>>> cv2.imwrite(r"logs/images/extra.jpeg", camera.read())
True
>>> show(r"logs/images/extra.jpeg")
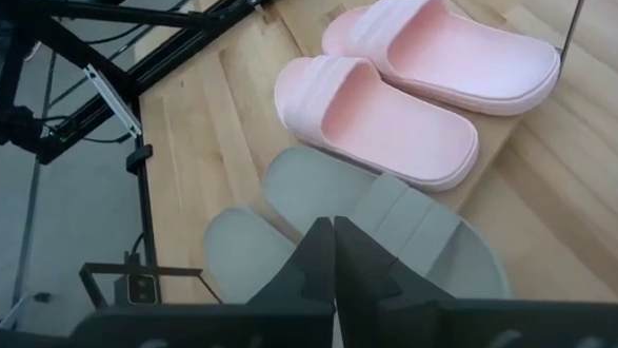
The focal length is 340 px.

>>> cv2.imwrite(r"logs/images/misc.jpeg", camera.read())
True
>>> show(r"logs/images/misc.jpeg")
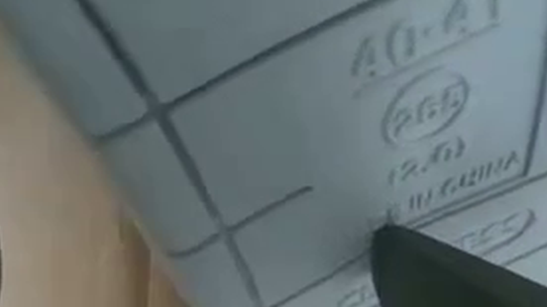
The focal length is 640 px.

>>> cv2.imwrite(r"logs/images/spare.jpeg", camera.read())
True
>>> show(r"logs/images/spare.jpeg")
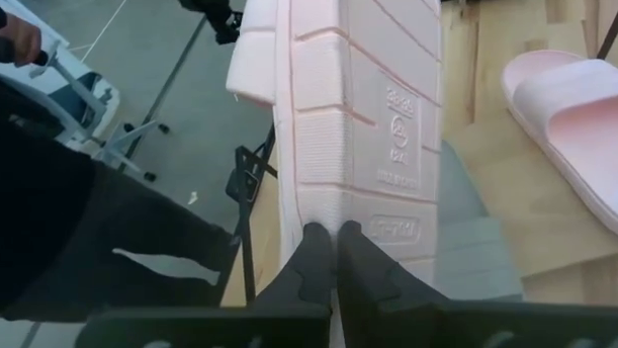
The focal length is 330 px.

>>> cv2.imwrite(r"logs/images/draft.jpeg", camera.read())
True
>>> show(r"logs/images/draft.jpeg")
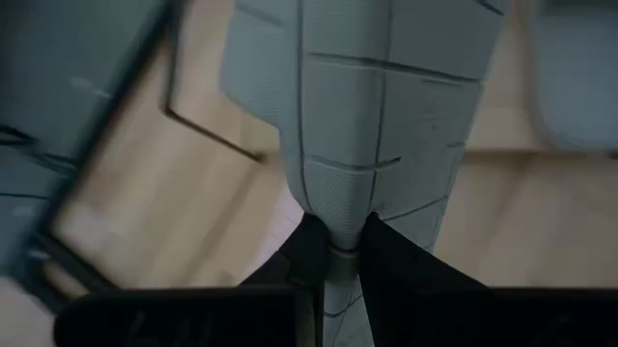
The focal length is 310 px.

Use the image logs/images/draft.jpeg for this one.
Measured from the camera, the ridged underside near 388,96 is 81 mm away.
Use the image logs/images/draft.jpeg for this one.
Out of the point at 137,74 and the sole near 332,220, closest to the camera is the sole near 332,220.
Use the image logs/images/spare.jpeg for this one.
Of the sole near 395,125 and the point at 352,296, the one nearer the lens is the point at 352,296.
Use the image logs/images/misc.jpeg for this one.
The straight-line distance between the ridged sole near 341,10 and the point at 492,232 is 65 mm.
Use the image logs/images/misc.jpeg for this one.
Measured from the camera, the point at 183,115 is 87 mm away.
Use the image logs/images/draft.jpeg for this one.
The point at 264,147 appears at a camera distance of 361 mm.
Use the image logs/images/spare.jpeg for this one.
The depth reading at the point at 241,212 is 564 mm.
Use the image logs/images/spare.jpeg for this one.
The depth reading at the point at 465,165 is 418 mm.
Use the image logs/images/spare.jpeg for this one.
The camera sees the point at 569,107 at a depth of 342 mm.
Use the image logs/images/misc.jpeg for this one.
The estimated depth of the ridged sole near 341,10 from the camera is 87 mm.
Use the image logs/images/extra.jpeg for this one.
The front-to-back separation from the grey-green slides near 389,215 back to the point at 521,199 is 57 mm.
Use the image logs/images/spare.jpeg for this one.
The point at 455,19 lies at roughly 605 mm from the camera.
